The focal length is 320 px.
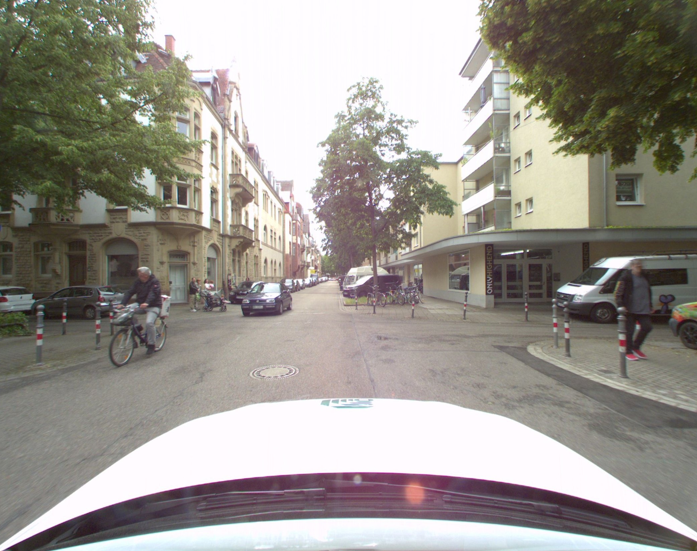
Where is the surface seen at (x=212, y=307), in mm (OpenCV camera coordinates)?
(-6960, 1587, 16376)

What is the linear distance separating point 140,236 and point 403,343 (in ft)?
54.4

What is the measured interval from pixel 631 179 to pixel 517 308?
8.00 m

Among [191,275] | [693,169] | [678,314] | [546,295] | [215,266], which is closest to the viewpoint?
[678,314]

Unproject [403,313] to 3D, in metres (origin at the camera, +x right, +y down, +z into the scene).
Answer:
(2.25, 1.57, 13.46)

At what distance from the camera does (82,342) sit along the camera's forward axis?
298 inches

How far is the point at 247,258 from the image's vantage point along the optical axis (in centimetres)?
2904

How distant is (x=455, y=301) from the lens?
726 inches

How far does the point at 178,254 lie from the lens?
2265 cm

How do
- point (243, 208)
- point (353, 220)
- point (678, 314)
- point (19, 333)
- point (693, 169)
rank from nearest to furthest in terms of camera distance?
point (678, 314), point (19, 333), point (693, 169), point (353, 220), point (243, 208)

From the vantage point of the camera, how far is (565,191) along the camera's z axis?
16.1 m

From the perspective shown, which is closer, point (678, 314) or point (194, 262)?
point (678, 314)

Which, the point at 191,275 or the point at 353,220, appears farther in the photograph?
the point at 353,220

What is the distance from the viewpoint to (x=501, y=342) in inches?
286

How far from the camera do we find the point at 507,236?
1343 cm

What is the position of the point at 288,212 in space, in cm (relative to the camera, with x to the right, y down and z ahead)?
(-1001, -1027, 5355)

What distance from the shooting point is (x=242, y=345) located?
699cm

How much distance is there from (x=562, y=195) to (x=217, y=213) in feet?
66.3

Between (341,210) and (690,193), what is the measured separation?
17711mm

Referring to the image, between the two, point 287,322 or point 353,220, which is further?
point 353,220

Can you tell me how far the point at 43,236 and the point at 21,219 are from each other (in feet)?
5.70

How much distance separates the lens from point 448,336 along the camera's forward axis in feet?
26.4

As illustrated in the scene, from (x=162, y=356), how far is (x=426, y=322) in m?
7.77
